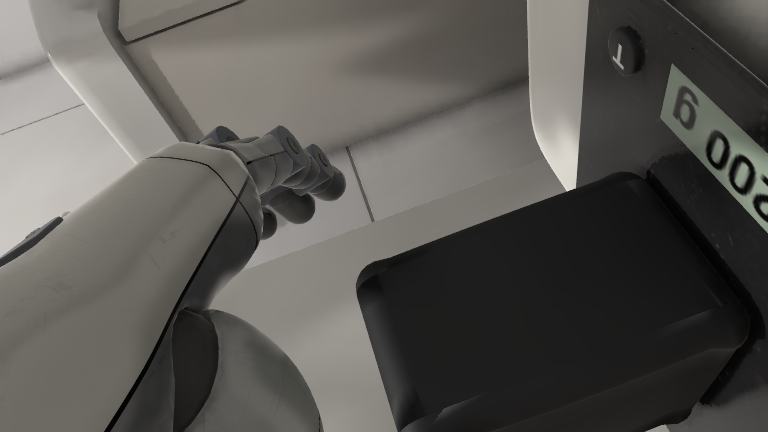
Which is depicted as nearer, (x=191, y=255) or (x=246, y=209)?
(x=191, y=255)

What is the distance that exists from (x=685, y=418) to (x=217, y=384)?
23.8cm

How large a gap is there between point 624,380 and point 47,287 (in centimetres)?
17.0

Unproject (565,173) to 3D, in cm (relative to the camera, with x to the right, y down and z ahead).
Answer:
(11.7, -2.7, 36.8)

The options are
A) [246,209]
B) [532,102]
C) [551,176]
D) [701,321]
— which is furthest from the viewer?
[551,176]

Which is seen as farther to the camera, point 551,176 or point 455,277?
point 551,176

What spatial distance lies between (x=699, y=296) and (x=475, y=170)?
1.729 feet

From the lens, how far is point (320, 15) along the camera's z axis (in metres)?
0.630

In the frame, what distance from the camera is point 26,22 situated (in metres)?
1.046

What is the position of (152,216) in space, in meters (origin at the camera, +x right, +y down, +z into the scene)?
(-0.042, 0.000, 0.103)

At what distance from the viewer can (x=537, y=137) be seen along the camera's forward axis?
1.308ft

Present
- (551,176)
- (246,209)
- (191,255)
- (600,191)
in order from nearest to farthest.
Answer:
1. (191,255)
2. (246,209)
3. (600,191)
4. (551,176)

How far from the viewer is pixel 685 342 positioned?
18.4cm

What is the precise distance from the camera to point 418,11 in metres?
0.660

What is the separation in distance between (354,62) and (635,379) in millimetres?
566

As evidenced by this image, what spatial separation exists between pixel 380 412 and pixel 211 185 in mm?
362

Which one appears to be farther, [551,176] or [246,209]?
[551,176]

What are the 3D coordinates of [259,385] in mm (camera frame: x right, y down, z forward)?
(-21, 29, 98)

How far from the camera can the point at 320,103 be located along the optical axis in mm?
718

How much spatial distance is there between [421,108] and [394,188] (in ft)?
0.415

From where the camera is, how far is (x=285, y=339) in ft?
1.642

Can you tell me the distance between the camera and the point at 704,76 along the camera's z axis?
0.557 feet

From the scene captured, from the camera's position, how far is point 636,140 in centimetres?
22.5
